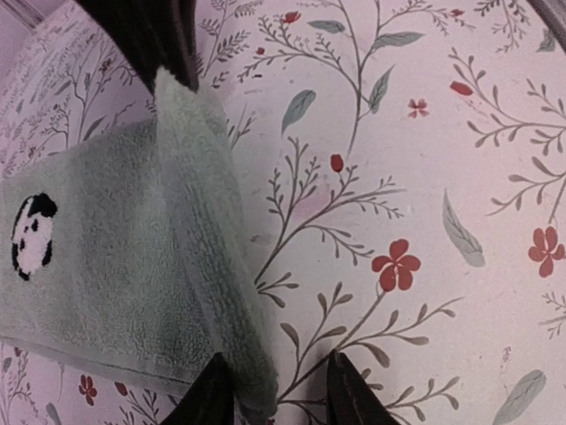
the spot at x=243, y=15 camera depth	7 inches
the spot at x=75, y=402 depth beyond the spot at x=423, y=268	1 inch
camera-to-spot at x=374, y=372 distance	4 inches
the spot at x=374, y=372 ↔ the spot at x=75, y=402 distance	6 inches
